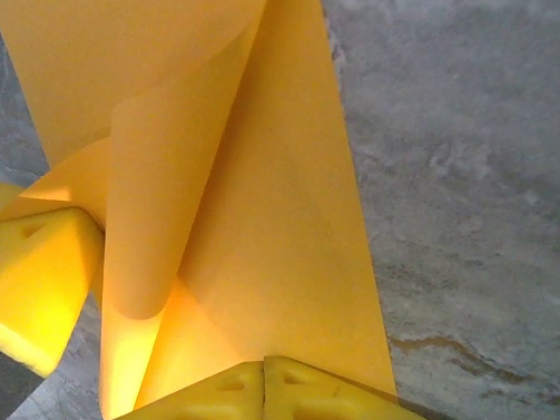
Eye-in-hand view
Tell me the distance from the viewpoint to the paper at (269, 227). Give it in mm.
about 79 millimeters
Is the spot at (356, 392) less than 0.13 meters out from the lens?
yes
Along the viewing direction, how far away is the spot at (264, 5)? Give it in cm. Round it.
about 7 centimeters
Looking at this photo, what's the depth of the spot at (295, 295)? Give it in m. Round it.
about 0.08 meters
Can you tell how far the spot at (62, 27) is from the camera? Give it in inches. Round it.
about 4 inches
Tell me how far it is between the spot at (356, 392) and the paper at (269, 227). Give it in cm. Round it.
about 3 centimeters
